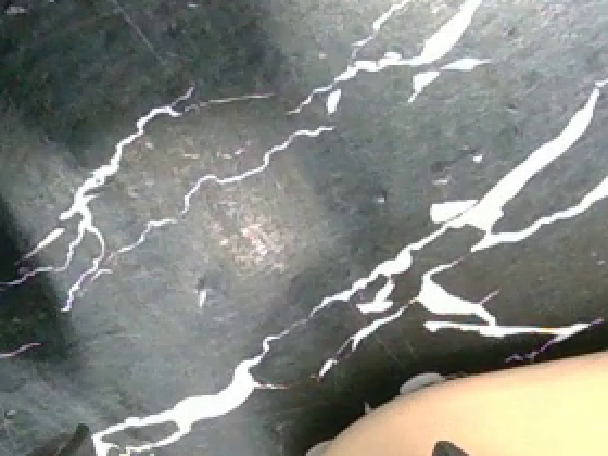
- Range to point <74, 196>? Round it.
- around 5 inches
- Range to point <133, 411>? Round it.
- around 6 inches
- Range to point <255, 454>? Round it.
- around 7 inches
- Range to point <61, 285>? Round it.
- around 5 inches
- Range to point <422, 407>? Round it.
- around 6 inches
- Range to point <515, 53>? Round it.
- around 5 inches
